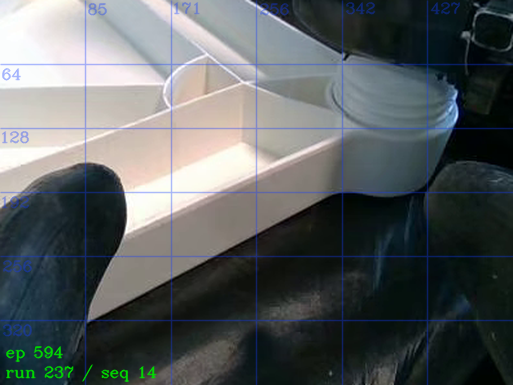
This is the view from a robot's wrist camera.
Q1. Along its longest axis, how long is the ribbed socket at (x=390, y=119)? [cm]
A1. 4.7

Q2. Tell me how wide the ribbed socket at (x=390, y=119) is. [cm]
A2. 2.3

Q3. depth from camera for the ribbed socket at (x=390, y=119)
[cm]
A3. 18.6

